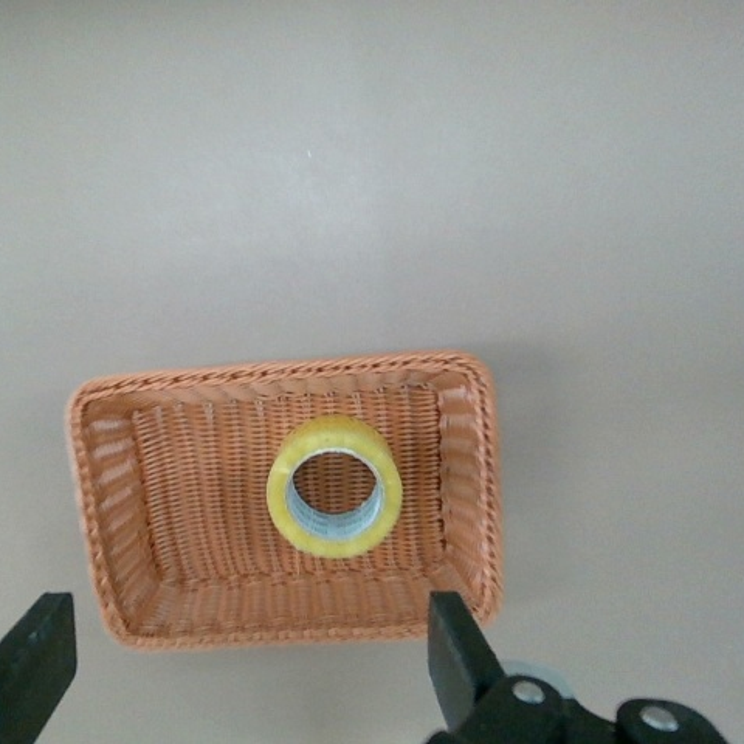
To fit around the brown basket @ (174, 448), the fingers should spread 0.241m.
Side to side, the width of the tape @ (320, 533) is about 0.111m.
At full length, the brown basket @ (174, 448) measures close to 0.344m.
The segment joining the tape @ (320, 533) and the brown basket @ (174, 448) has a length of 0.152m.
